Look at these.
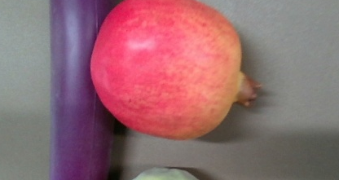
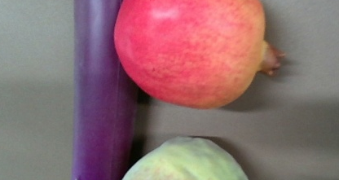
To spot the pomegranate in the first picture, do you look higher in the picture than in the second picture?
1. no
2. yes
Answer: 1
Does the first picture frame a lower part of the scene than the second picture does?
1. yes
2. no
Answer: 2
